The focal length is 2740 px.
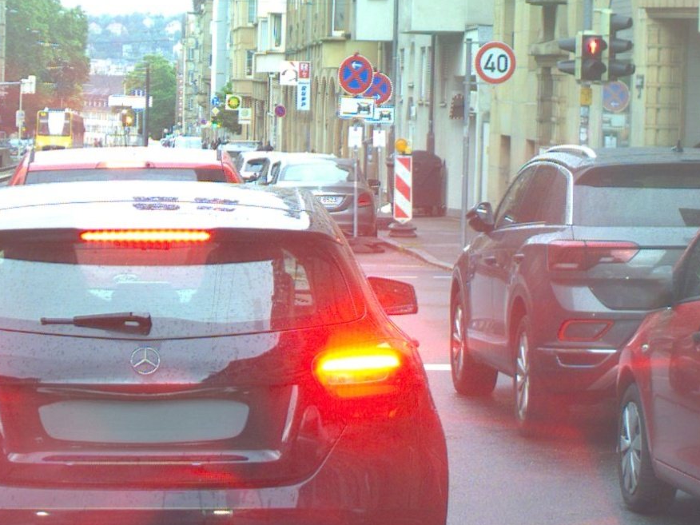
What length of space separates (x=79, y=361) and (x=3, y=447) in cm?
31

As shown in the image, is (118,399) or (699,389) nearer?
(118,399)

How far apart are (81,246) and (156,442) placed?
1.89ft

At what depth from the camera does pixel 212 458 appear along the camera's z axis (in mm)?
7584

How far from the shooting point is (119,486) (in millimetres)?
7561

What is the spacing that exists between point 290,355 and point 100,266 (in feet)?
1.95

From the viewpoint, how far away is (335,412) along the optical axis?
7718 millimetres

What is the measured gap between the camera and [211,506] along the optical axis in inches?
297

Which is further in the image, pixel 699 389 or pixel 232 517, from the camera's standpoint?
pixel 699 389

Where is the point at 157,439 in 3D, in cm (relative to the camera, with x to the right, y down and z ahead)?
(-54, 49, 759)

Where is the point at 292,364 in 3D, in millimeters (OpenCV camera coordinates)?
(-161, 281, 7619)

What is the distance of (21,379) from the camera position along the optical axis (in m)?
7.59

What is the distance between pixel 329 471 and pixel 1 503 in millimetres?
914

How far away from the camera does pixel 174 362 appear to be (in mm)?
7529

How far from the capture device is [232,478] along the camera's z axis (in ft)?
24.8

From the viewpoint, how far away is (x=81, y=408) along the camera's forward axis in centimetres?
755

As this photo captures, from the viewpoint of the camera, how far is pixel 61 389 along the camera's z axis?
7607 mm

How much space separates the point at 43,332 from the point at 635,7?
31.9 meters

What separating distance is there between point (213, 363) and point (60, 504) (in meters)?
0.58

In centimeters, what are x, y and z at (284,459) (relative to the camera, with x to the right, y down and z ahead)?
(-18, 53, 742)

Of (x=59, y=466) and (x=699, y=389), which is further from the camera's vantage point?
(x=699, y=389)
